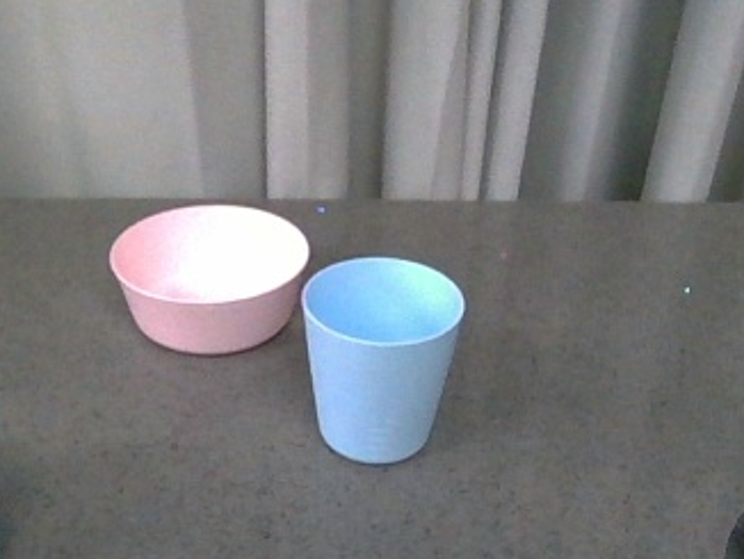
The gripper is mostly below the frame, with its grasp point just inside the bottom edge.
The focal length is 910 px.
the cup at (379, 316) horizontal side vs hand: Right
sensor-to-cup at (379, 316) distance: 48 centimetres
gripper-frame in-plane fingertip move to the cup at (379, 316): Right 5 centimetres; down 16 centimetres
